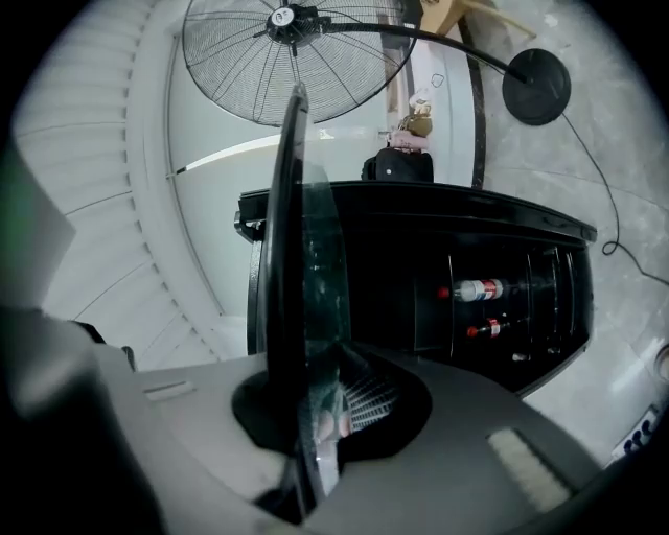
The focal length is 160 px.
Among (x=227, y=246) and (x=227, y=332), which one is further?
(x=227, y=332)

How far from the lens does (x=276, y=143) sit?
0.912 metres

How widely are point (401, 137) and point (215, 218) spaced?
1575 millimetres

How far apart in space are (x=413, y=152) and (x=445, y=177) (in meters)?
0.253

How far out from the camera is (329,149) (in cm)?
95.8

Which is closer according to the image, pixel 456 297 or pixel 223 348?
pixel 456 297

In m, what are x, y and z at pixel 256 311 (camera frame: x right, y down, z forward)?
(-0.127, 0.076, 0.227)

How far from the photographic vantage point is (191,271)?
4.498 ft

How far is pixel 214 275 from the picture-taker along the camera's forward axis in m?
1.472

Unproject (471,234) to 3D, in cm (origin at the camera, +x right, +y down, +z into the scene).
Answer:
(22.7, -4.9, 21.6)

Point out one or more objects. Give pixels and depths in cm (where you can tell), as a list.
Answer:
- open fridge [418, 261]
- shelf [434, 320]: 46.6 cm

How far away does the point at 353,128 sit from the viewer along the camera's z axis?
883 millimetres

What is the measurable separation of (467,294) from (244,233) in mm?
590

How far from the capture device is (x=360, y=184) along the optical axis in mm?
187

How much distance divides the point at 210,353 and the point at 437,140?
11.027ft

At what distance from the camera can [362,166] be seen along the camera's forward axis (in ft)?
3.315

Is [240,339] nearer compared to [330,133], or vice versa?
[330,133]

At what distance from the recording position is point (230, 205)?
112.8cm
